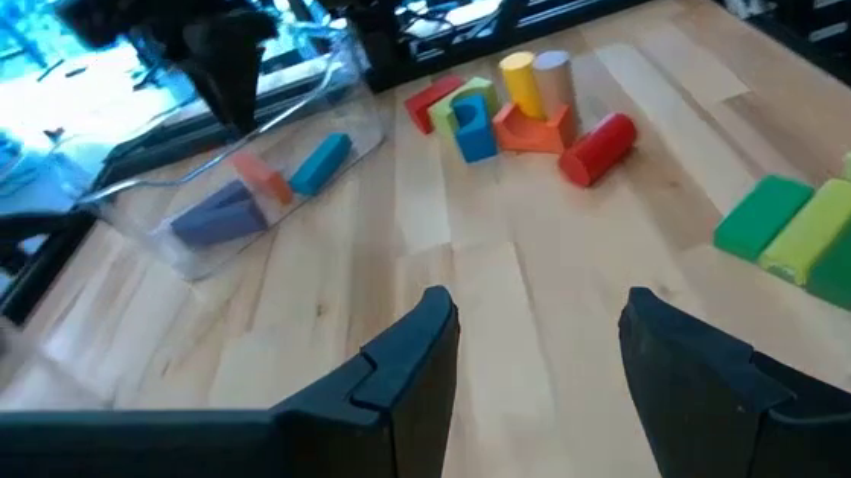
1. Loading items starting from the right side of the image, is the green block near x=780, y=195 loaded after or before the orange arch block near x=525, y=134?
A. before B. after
A. before
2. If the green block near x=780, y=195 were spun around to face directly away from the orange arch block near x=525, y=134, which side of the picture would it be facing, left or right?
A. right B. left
A. right
